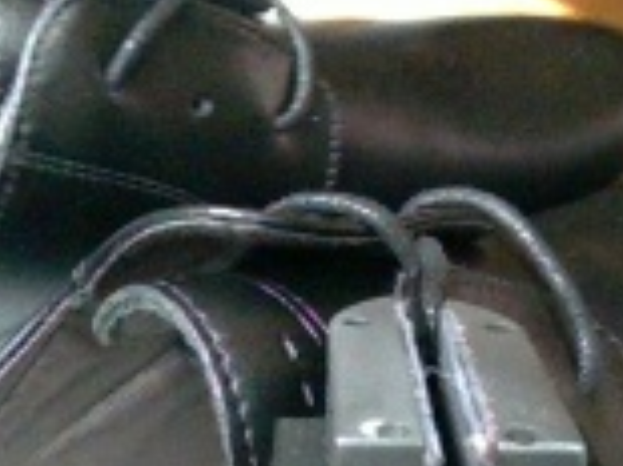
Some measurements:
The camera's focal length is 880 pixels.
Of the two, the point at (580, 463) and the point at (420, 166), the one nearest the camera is the point at (580, 463).
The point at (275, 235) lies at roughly 5.7 in from the camera.
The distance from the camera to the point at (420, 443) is 3.0 in.
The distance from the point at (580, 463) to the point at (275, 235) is 3.1 in.
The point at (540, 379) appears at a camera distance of 3.3 in.
